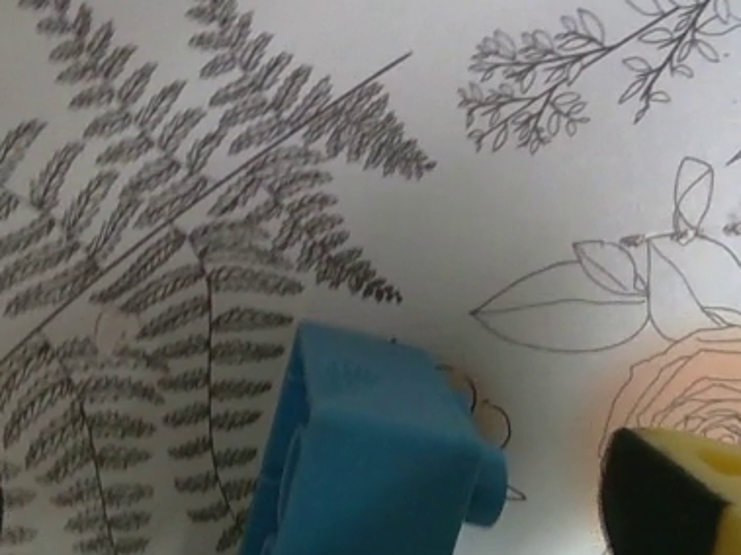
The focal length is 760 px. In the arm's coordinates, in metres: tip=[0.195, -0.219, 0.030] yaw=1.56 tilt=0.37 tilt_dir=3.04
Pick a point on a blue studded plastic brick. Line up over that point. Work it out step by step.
Blue studded plastic brick: pixel (376, 471)
Where the gripper would land: (298, 467)
Offset right in the picture ≈ 0.008 m
Offset up in the picture ≈ 0.005 m
Picture right, in the arm's axes = (cos(yaw), sin(yaw)) = (cos(1.56), sin(1.56)) = (0.011, 1.000)
Picture up, in the arm's axes = (-sin(yaw), cos(yaw)) = (-1.000, 0.011)
Move = offset right × picture right + offset up × picture up = 0.008 × (0.011, 1.000) + 0.005 × (-1.000, 0.011) = (-0.005, 0.008) m
Target = tip + move = (0.195, -0.219) + (-0.005, 0.008) = (0.190, -0.211) m
Length of the move = √((-0.005)² + 0.008²) = 0.009 m
Lined up before moving (within 0.02 m)? 0.009 < 0.02, so yes
